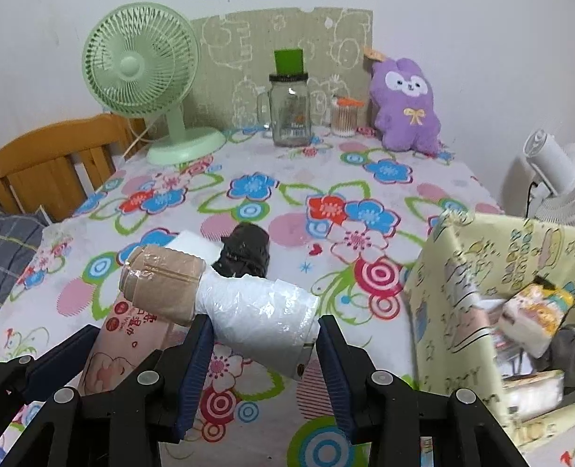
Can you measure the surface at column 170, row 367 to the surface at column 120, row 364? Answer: 5.8 centimetres.
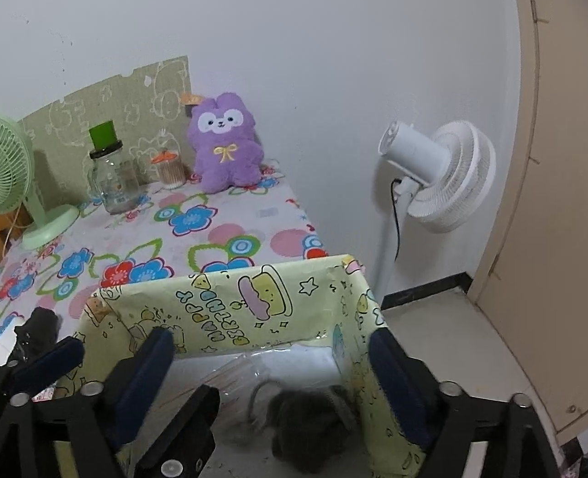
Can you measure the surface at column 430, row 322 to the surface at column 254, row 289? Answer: 115.3 centimetres.
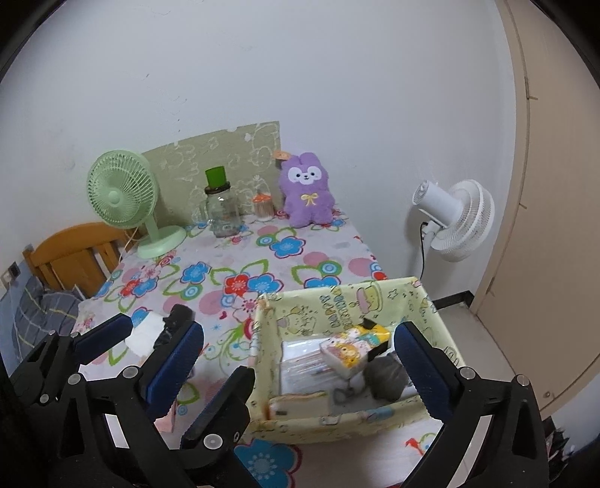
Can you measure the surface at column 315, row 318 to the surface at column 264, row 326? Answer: 6.9 centimetres.
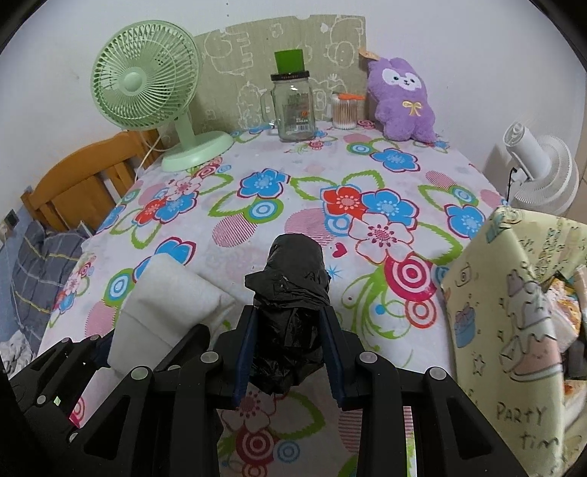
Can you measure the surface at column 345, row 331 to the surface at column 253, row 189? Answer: 26.0 centimetres.
